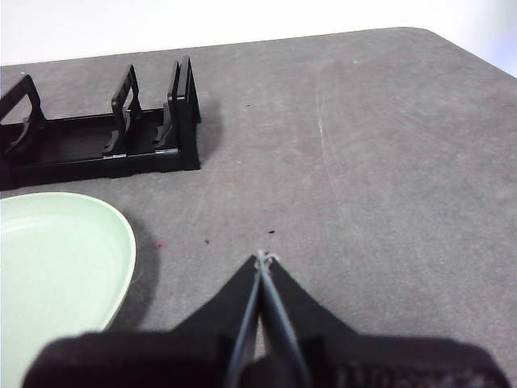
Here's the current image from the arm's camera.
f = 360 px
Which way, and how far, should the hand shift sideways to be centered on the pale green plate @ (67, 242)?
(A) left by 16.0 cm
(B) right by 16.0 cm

A

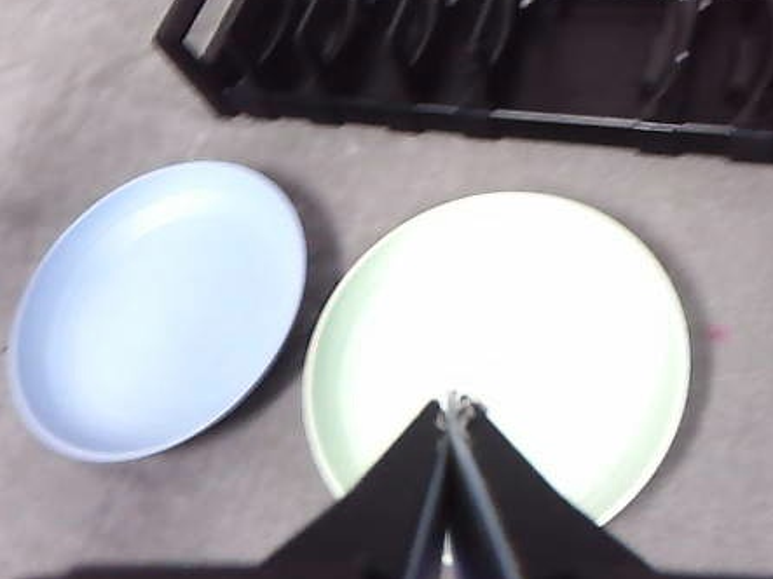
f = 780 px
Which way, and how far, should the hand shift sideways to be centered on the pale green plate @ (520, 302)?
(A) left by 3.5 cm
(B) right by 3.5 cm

B

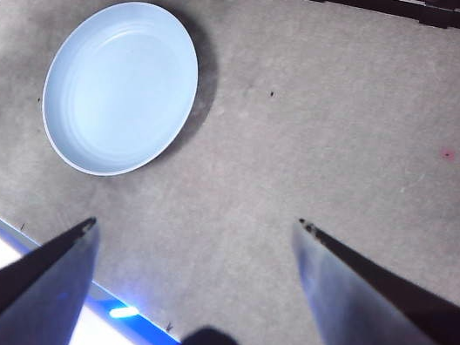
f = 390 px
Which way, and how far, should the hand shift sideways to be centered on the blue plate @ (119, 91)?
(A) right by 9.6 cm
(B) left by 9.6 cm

B

